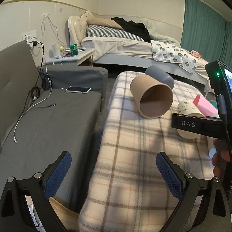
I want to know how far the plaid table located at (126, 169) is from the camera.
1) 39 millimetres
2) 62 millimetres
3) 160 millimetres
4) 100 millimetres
3
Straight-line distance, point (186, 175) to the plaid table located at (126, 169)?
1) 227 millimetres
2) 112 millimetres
2
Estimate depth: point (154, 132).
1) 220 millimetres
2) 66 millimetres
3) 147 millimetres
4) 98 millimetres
1
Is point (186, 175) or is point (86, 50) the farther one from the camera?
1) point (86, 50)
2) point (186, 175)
1
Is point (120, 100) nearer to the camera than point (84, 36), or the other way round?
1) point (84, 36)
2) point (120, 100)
2
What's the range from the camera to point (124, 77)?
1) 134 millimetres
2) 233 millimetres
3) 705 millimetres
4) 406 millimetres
4
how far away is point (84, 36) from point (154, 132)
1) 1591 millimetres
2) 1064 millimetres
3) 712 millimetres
1
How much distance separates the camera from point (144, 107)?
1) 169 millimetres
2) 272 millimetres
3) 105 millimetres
2
